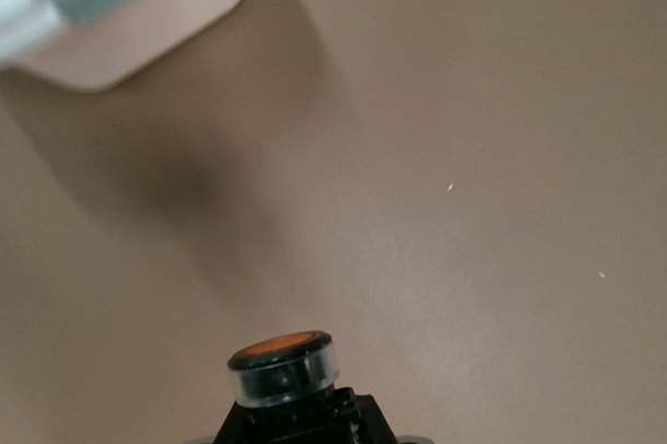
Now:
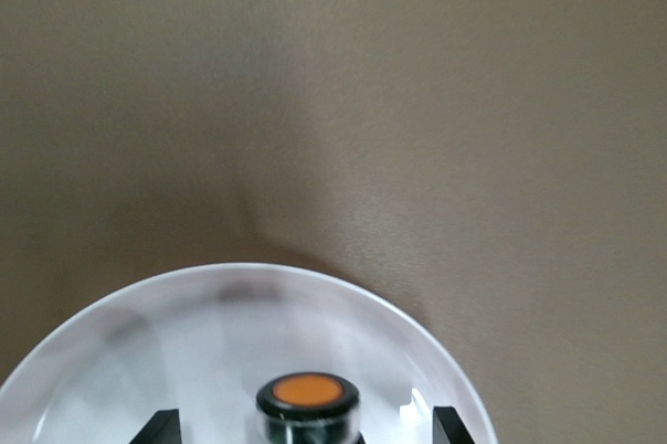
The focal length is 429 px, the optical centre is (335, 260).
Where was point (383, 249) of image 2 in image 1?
hidden
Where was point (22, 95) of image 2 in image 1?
[166, 391]
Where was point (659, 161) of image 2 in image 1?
[420, 342]
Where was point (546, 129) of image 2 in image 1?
[367, 345]
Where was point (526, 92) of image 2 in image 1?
[354, 333]
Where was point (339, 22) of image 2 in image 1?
[272, 331]
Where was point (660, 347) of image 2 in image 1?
[444, 416]
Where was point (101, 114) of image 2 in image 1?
[194, 389]
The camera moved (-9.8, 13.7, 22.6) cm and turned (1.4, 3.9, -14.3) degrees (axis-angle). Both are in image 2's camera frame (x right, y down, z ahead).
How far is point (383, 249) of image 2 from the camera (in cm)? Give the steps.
Match in image 1: hidden, so can't triangulate
Depth by eye ≈ 15.7 cm
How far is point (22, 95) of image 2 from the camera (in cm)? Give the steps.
Match in image 1: (166, 391)
Lens distortion: small
Without the rotation = (166, 391) rotated by (-1.4, -3.9, 14.3) degrees = (100, 355)
Disparity in y = 355 - 95 = 260 px
Pixels from centre = 355 - 260 = 95 px
Depth = (focal length * move down - pixels from centre * move ahead) / disparity = (429 * 13.7 - 95 * 22.6) / 260 = (5877.3 - 2147) / 260 = 3730.3 / 260 = 14.3 cm
